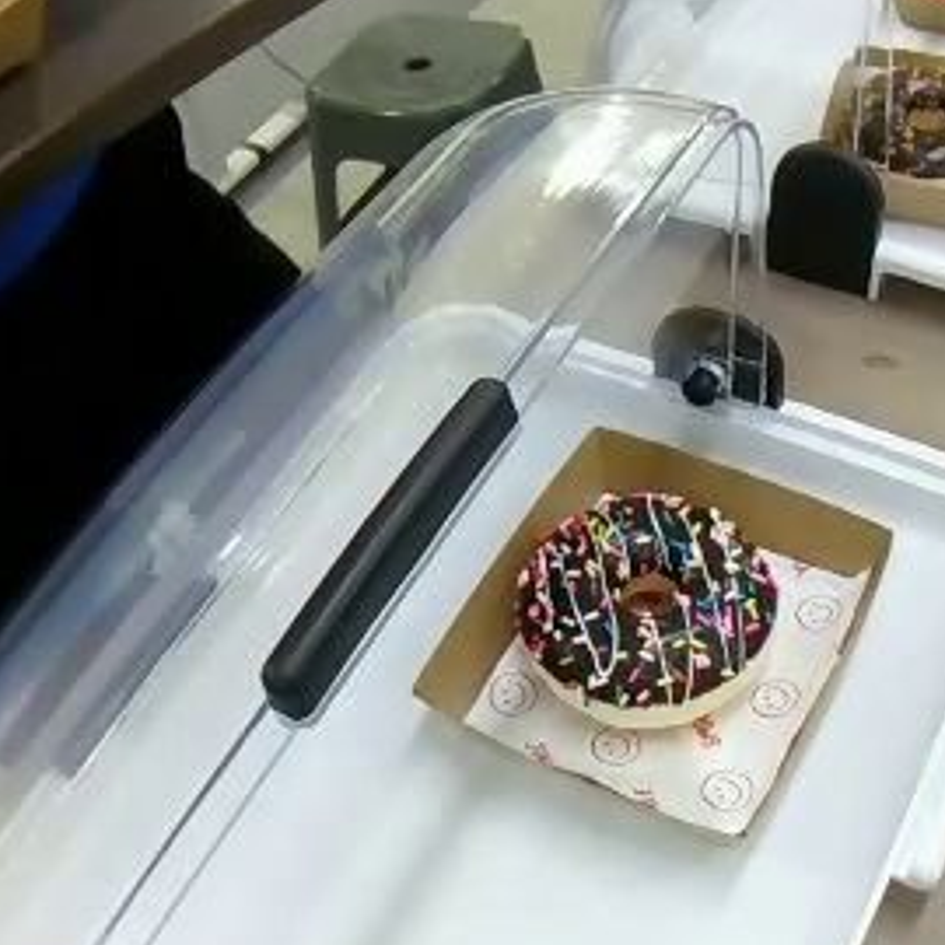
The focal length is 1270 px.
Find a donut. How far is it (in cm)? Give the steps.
Location: (645, 600)
Opposite edges: (516, 610), (775, 610)
Size in the image = 775 - 516 = 259 px
True size ≈ 9.2 cm
Distance from the camera = focal length · true size / size in the image = 1270 · 9.2 / 259 = 45.1 cm
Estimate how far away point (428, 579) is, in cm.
50.3
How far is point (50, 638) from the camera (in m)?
0.30
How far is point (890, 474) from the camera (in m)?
0.50
